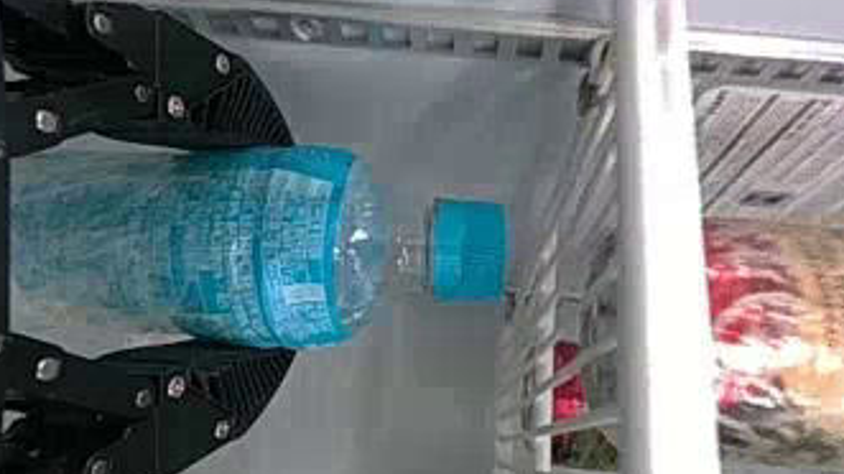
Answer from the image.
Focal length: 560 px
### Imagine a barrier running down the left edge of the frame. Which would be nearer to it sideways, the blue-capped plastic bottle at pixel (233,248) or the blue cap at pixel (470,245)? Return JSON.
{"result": "the blue-capped plastic bottle"}

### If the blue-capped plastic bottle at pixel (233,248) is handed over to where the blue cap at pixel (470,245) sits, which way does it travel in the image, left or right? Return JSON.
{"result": "right"}

